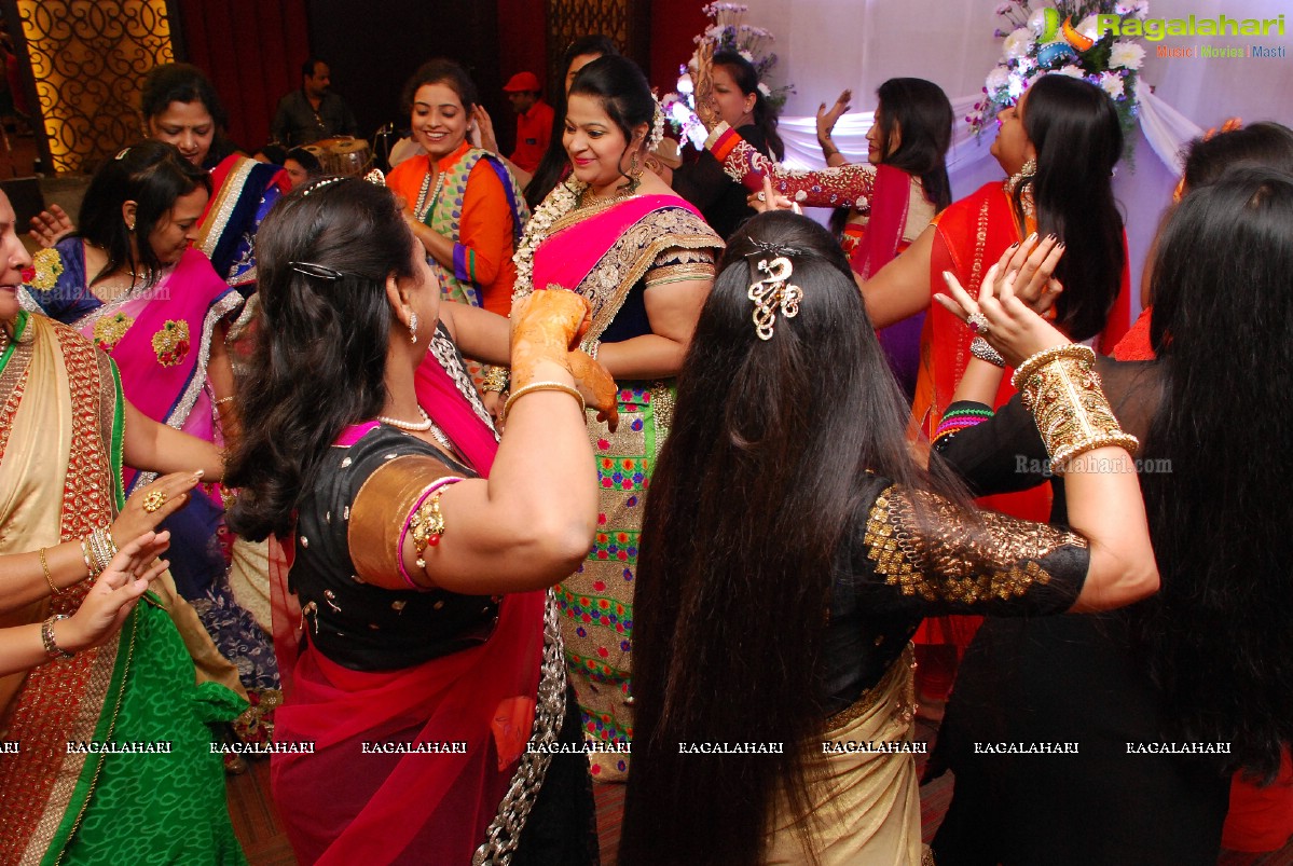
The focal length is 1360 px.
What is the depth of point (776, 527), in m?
1.344
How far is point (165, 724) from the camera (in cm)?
185.6
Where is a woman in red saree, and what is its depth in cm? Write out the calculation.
Position in the image: (631, 342)
Edge pixels: (610, 775), (621, 57)
Span in pixels = sqrt((621 - 610)^2 + (775 - 57)^2) = 718 px
Actual span: about 132.4 cm
Distance from the camera = focal length * actual span / span in pixels = 1360 * 132.4 / 718 = 250.8 cm
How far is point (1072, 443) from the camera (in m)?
1.346
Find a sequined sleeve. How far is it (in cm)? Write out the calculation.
Position in the image: (965, 560)
Edge pixels: (858, 545), (1084, 575)
Span in pixels = sqrt((1084 - 858)^2 + (575 - 545)^2) = 228 px
Actual span: about 21.5 cm
Distance from the camera = focal length * actual span / span in pixels = 1360 * 21.5 / 228 = 128.2 cm
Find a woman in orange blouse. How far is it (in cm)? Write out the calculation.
Position in the image: (459, 191)
Edge pixels: (428, 63), (487, 307)
Span in pixels = sqrt((487 - 428)^2 + (307 - 63)^2) = 251 px
Actual span: about 66.0 cm
Distance from the camera = focal length * actual span / span in pixels = 1360 * 66.0 / 251 = 357.6 cm
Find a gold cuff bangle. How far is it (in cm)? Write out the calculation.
Position in the image: (1070, 406)
Edge pixels: (1039, 353), (1096, 448)
Span in pixels = sqrt((1096 - 1039)^2 + (448 - 353)^2) = 111 px
Actual span: about 11.1 cm
Distance from the camera = focal length * actual span / span in pixels = 1360 * 11.1 / 111 = 136.0 cm
